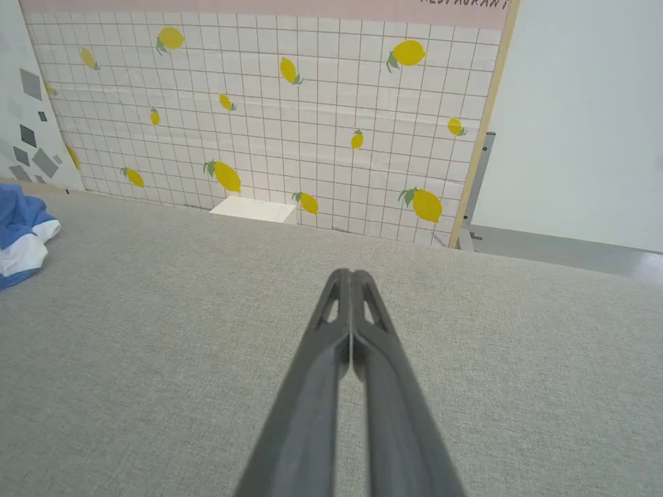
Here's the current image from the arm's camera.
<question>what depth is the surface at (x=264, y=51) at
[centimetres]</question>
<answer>81.4 cm.</answer>
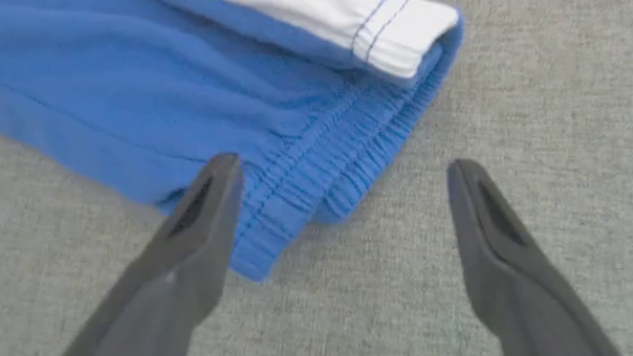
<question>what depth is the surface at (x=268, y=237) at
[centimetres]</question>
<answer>14.4 cm.</answer>
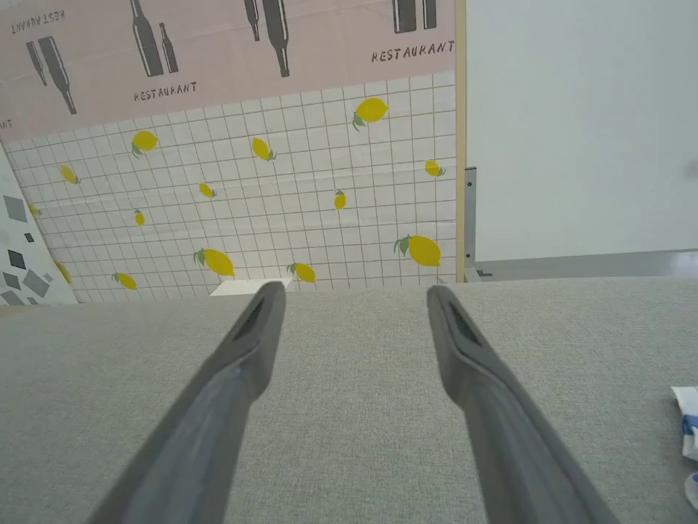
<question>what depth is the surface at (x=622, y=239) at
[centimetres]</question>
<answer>103.1 cm.</answer>
